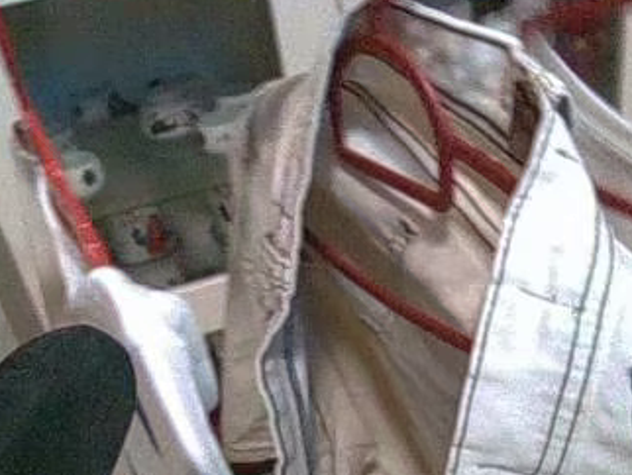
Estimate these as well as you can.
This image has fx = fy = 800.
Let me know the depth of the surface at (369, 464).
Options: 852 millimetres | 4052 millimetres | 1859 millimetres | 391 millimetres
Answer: 391 millimetres
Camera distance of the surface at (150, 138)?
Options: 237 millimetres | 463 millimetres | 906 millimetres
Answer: 906 millimetres
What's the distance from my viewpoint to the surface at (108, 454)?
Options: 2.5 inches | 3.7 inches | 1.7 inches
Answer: 3.7 inches
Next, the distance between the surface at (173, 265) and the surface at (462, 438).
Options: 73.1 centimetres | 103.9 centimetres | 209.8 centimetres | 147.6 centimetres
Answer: 73.1 centimetres
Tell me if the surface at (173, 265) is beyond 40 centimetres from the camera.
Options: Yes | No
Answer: Yes
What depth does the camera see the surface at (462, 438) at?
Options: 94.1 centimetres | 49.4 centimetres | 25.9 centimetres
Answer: 25.9 centimetres
